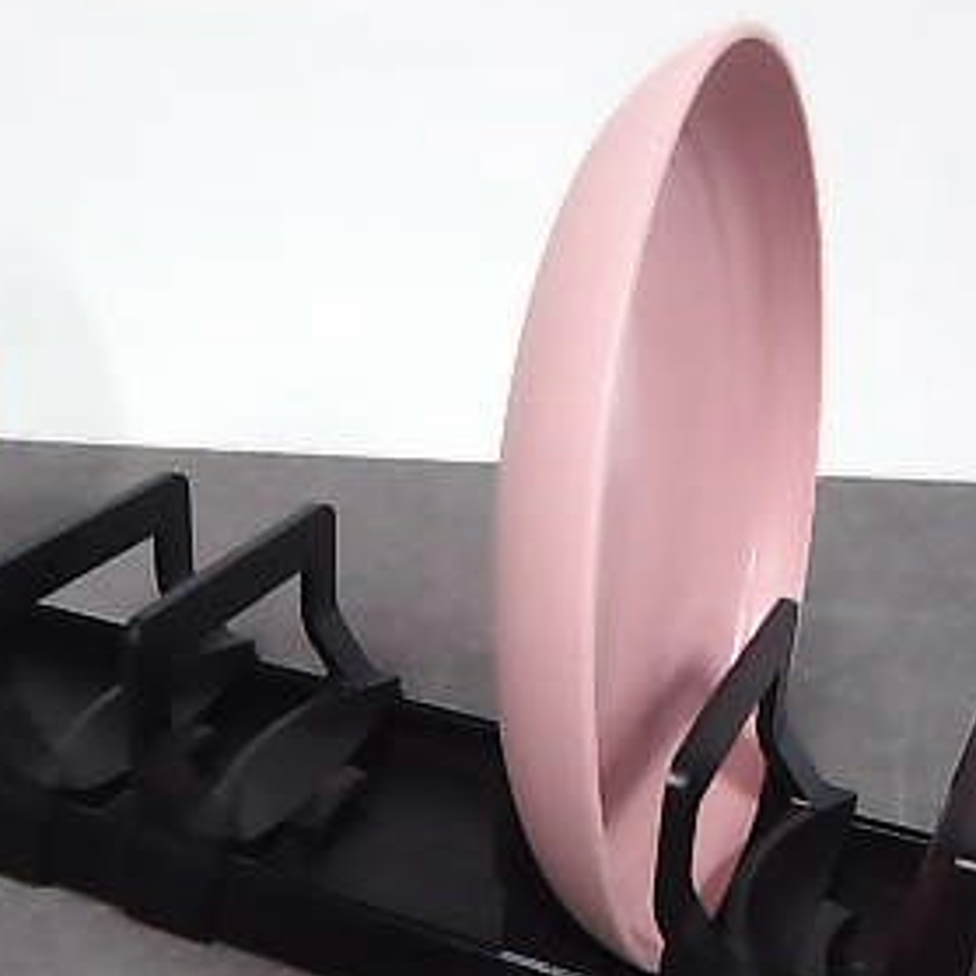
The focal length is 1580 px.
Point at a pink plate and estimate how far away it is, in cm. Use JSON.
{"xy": [655, 491], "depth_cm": 38.6}
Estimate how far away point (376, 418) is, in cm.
72.7
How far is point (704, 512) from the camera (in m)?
0.410
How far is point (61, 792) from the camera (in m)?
0.395
